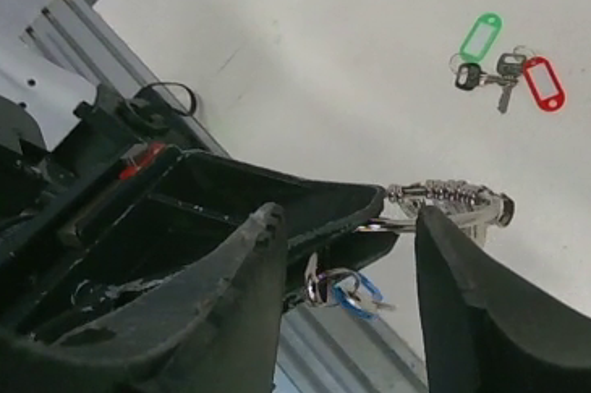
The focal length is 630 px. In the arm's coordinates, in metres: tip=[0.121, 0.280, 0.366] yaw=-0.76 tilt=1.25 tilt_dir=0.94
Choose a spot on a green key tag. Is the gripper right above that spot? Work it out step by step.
Green key tag: pixel (475, 47)
Going straight down, the gripper lands at: (525, 321)
Offset right in the picture: about -0.023 m
Offset up in the picture: about 0.226 m
Picture right, in the arm's axes = (cos(yaw), sin(yaw)) = (cos(-0.76), sin(-0.76)) = (0.725, -0.689)
Picture up, in the arm's axes = (-sin(yaw), cos(yaw)) = (0.689, 0.725)
Move = offset right * picture right + offset up * picture up = -0.023 * (0.725, -0.689) + 0.226 * (0.689, 0.725) = (0.139, 0.180) m
Target = tip + move = (0.121, 0.280) + (0.139, 0.180) = (0.260, 0.460) m
Length of the move = sqrt(0.139^2 + 0.180^2) = 0.227 m
Lined up (within 0.02 m)? 0.227 >= 0.02, so no
